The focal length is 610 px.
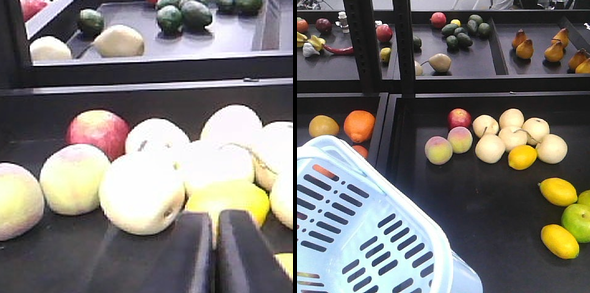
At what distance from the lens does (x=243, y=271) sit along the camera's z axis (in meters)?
0.092

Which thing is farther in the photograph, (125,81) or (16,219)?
(125,81)

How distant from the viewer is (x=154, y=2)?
4.959ft

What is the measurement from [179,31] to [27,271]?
0.799m

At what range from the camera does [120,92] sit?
833 millimetres

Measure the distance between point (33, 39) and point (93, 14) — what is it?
219 millimetres

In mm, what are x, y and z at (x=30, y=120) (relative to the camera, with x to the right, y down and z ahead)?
(-160, -36, 875)

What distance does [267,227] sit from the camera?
0.615m

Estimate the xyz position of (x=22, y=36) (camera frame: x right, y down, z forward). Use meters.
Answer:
(-0.180, -0.162, 0.919)

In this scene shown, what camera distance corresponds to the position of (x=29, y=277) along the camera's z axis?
60.0 centimetres

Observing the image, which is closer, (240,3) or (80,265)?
(80,265)

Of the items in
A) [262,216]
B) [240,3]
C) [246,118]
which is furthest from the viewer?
[240,3]

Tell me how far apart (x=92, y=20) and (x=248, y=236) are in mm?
1249

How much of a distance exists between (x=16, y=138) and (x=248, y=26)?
627mm

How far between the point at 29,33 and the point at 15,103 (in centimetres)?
33.2

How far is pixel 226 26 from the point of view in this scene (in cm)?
131.5

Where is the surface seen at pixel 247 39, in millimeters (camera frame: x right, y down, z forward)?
(204, -217, 1219)

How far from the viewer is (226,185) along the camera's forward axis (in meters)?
0.595

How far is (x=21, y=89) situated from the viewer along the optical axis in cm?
87.2

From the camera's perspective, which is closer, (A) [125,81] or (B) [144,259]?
(B) [144,259]

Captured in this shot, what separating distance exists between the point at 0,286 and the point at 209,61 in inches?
18.06

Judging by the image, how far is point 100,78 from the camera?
3.086ft

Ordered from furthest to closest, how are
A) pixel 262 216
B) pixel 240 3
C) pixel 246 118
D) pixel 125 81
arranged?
pixel 240 3 → pixel 125 81 → pixel 246 118 → pixel 262 216
